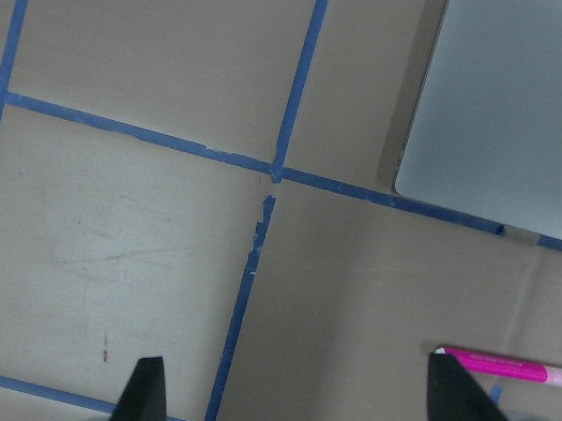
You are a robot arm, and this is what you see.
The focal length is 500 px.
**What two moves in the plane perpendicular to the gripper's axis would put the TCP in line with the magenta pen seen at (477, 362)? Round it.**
18 cm right; 12 cm down.

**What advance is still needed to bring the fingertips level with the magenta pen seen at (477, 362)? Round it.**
26 cm.

